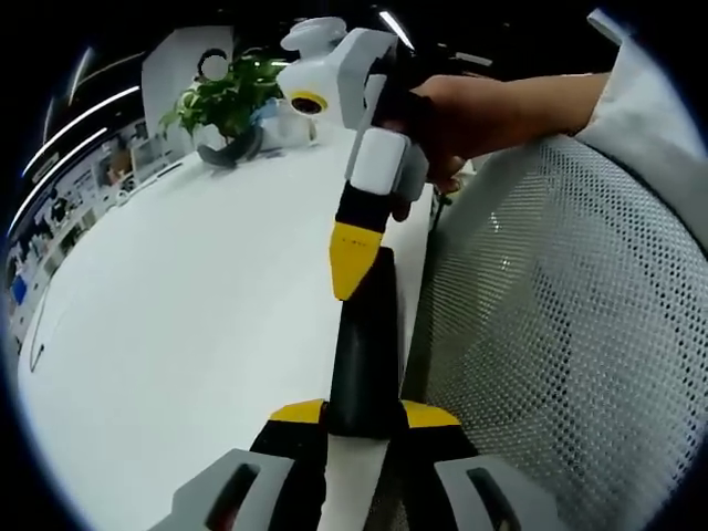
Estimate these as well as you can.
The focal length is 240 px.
**camera to the spot at pixel [181, 353] distance pls
Reply in plain English.**
The depth of the spot at pixel [181, 353] is 13.4 centimeters.

**camera to the spot at pixel [332, 103] distance pls
Reply in plain English.**
The depth of the spot at pixel [332, 103] is 11.7 centimeters.

**camera to the spot at pixel [224, 308] distance pls
Reply in plain English.**
The depth of the spot at pixel [224, 308] is 16.7 centimeters.

